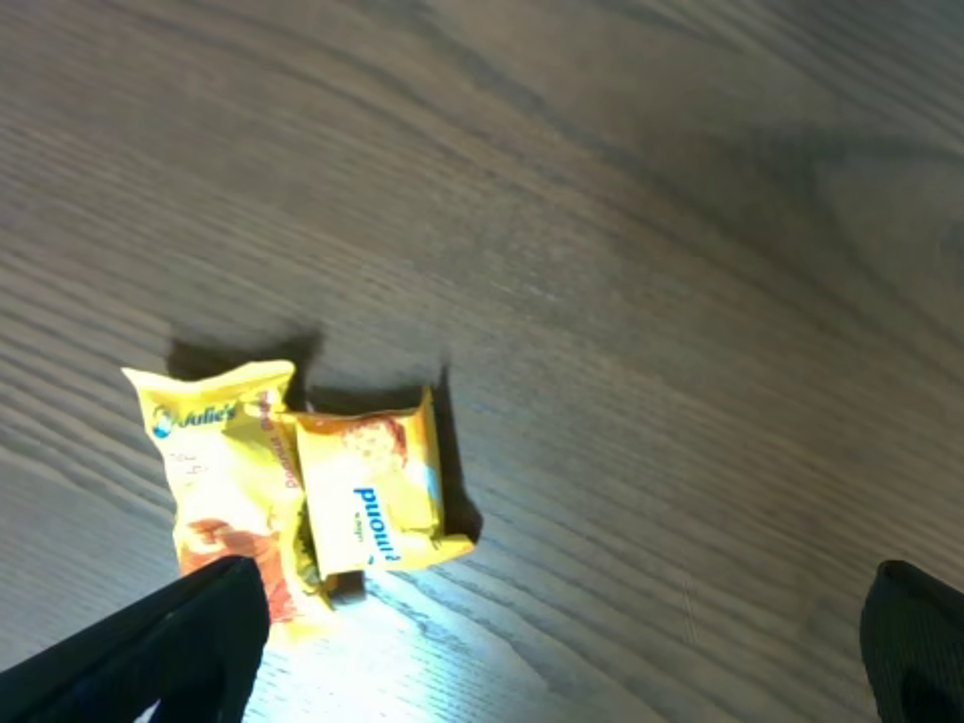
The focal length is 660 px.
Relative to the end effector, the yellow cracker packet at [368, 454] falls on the left.
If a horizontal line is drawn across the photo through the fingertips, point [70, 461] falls above it.
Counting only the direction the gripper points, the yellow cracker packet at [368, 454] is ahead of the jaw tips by 14.1 cm.
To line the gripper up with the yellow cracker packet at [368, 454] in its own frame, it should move 7.4 cm left and 7.2 cm down.
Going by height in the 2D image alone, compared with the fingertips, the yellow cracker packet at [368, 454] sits higher.
